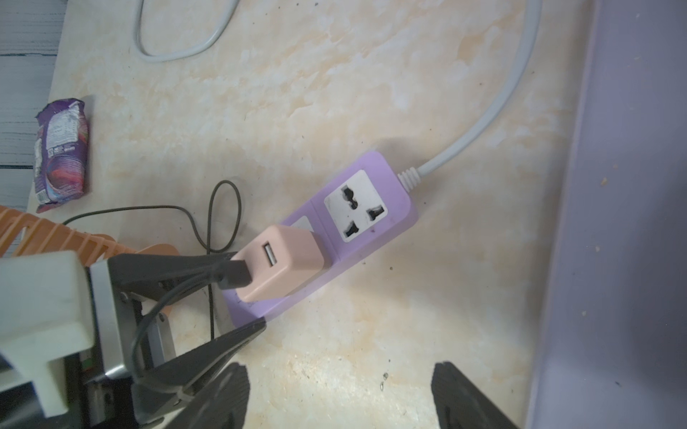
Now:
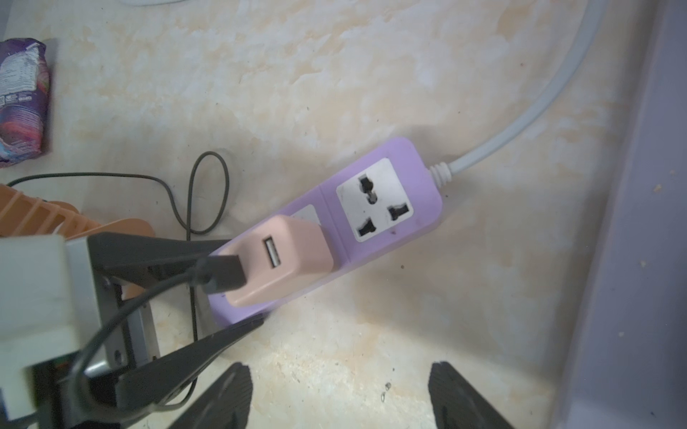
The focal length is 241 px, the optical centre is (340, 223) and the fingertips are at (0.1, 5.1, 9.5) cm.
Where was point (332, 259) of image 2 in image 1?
[322, 258]
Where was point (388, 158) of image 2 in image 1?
[363, 169]
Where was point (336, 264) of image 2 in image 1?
[327, 262]
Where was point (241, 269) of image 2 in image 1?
[247, 270]
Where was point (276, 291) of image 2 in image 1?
[277, 287]
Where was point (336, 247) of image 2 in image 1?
[327, 249]
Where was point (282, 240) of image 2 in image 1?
[276, 243]
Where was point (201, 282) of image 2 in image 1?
[216, 280]
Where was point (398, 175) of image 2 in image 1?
[373, 182]
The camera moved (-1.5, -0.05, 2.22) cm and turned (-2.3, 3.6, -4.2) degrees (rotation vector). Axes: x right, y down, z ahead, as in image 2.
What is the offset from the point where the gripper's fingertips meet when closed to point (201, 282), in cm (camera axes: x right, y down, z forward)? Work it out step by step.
Same point in image 1: (216, 280)
Lens distortion: small, but non-square pixels can throw off triangulation
Estimated depth ≈ 9.2 cm
Right of the camera ≈ -5.3 cm
Down from the camera ≈ 2.1 cm
From the fingertips = (right, down, depth) - fingertips = (-5.3, 2.1, 9.2) - (0.1, 5.1, 9.5) = (-5.4, -3.0, -0.3) cm
If I closed now, would that point be between the fingertips? no
